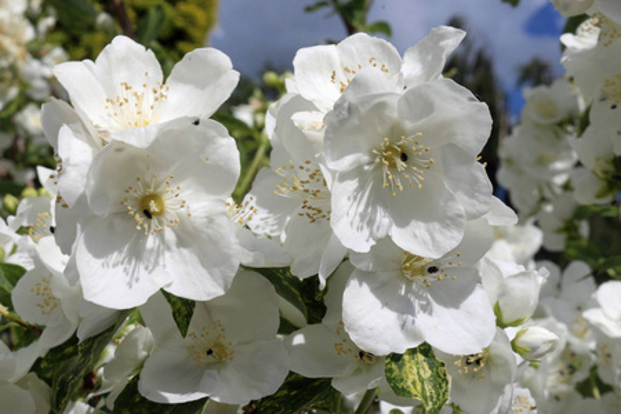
So how far away from us is the small green leaflet at column 181, row 311 in this picture, in cm? Answer in a sentence.
Answer: The camera is 19.5cm from the small green leaflet at column 181, row 311.
The white flower at column 159, row 218 is how far from the camera, in cm? Tell me briefly.
Answer: Estimated at 19.8cm.
Could you estimate how far the green leaf at column 286, row 286 is from the camera, in cm? Tell me briefly.
Answer: About 19.7cm.
Along the viewing direction, how far away is the white petal at column 119, row 262, in cm? Tell me briefly.
Answer: About 19.1cm.
